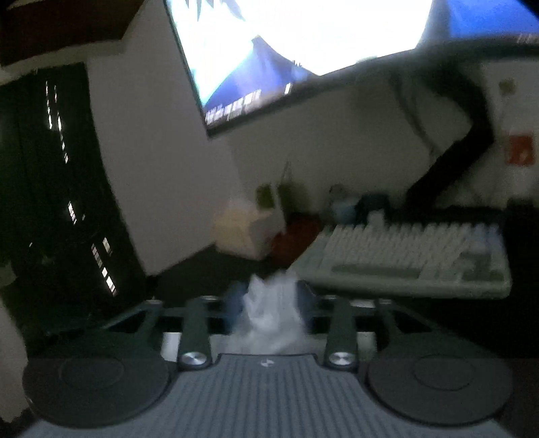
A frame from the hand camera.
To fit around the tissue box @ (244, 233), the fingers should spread ninety-six millimetres.
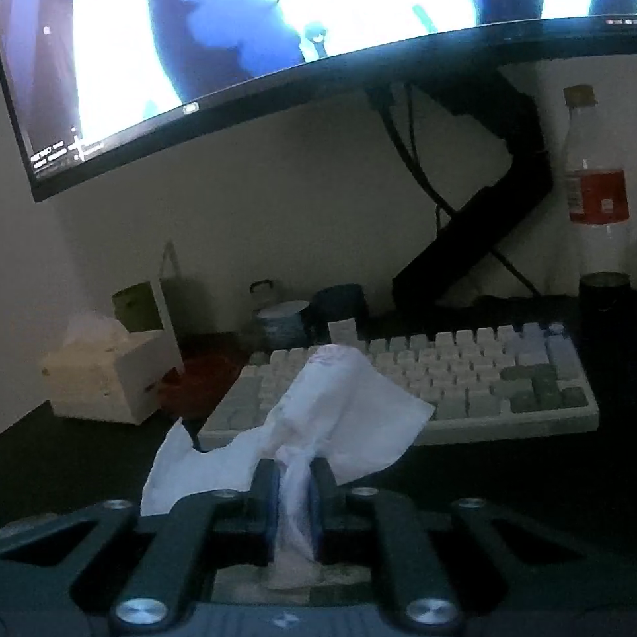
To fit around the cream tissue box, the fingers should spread eighty-two millimetres.
